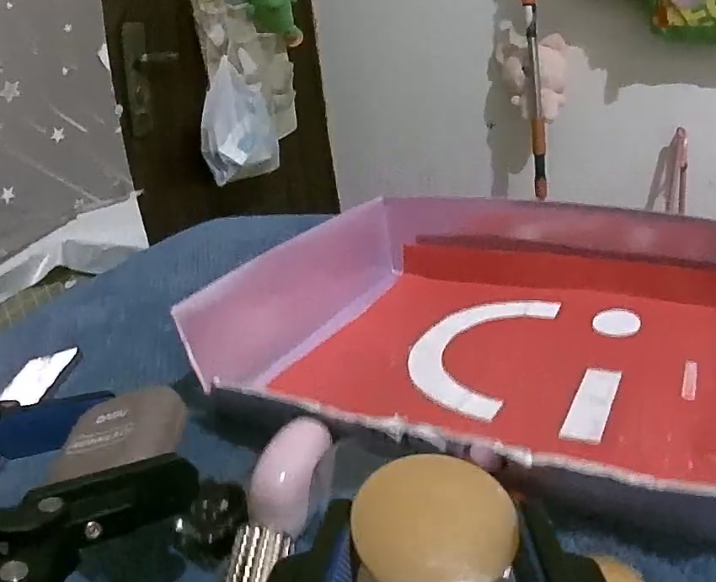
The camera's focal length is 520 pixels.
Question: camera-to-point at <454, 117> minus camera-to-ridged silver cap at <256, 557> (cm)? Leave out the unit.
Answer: 130.7

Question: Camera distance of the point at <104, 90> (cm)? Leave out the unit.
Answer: 85.4

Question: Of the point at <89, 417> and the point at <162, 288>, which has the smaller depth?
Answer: point at <89, 417>

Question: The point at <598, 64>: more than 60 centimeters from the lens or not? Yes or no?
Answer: Yes.

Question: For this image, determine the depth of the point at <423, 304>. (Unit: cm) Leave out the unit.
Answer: 38.2

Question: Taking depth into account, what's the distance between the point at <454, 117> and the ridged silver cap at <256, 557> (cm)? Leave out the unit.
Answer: 148.1

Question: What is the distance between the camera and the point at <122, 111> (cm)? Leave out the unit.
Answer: 94.9

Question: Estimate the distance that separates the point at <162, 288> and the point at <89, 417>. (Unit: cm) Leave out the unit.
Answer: 39.8

